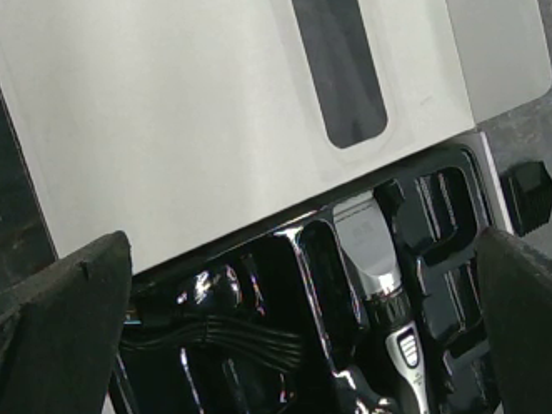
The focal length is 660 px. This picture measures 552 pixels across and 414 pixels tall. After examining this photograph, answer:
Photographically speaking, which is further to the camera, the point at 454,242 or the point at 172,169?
the point at 454,242

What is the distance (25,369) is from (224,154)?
0.698 ft

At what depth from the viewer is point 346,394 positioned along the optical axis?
1.164 ft

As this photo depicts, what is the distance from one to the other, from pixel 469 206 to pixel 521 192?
0.123m

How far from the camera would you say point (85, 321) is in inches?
4.78

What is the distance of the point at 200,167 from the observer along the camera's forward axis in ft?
0.976

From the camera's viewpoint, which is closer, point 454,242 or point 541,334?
point 541,334

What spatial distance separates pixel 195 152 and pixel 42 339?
0.652 ft

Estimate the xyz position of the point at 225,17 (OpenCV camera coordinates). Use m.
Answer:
(-0.023, -0.089, 0.303)

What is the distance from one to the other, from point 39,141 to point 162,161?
5.2cm

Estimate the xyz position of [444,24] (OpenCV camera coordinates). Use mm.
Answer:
(102, -111, 386)

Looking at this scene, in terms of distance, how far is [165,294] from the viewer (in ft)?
1.036

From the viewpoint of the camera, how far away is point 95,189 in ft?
0.885

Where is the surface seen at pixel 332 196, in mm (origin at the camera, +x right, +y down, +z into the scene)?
(31, -6, 360)

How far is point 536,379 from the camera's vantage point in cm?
10.9

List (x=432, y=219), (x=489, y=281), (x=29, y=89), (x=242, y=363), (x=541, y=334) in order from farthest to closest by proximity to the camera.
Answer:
(x=432, y=219) > (x=242, y=363) > (x=29, y=89) > (x=489, y=281) > (x=541, y=334)

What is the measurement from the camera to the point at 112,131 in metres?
0.274

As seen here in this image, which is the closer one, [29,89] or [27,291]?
[27,291]

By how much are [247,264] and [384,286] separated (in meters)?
0.085

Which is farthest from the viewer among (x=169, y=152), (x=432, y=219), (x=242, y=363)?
(x=432, y=219)

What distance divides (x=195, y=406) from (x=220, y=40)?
173 millimetres

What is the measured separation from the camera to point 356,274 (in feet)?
1.201

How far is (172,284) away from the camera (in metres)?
0.317
